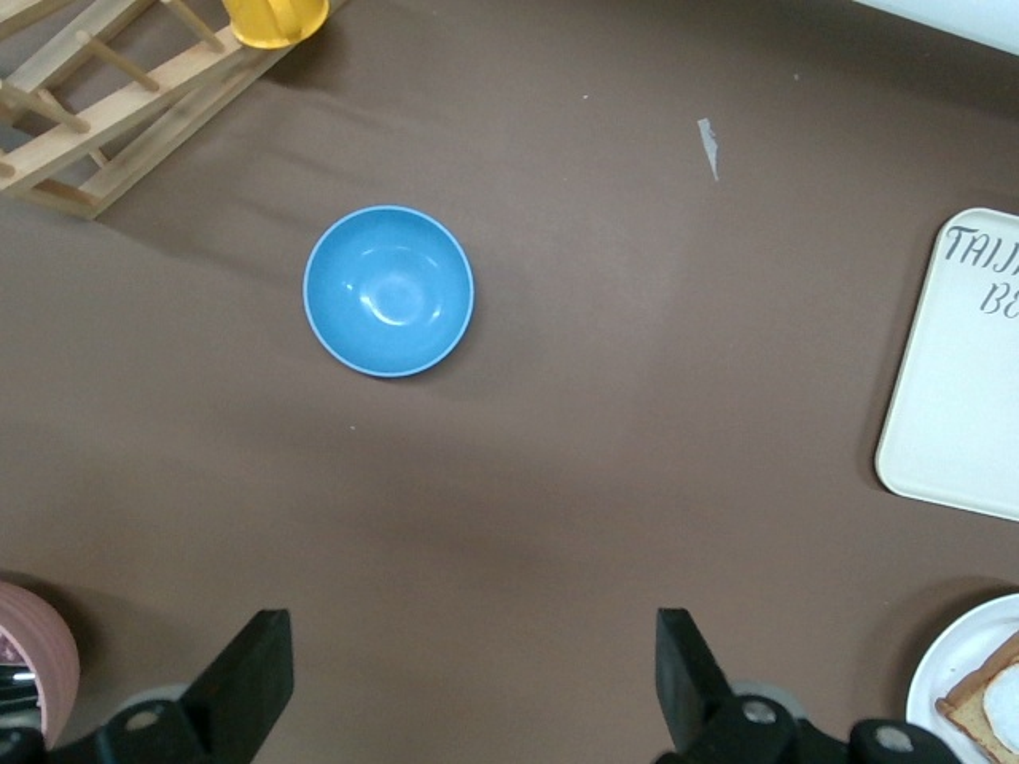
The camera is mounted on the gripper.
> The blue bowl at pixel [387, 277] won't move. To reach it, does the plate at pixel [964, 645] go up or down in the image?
up
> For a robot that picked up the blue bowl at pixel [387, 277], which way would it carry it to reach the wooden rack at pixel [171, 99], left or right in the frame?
left
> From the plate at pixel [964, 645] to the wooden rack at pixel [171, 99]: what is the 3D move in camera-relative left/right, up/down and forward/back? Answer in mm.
680 millimetres to the left, 459 millimetres up, 105 millimetres back
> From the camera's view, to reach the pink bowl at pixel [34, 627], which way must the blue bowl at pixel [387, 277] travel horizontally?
left
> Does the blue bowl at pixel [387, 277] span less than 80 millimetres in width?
no
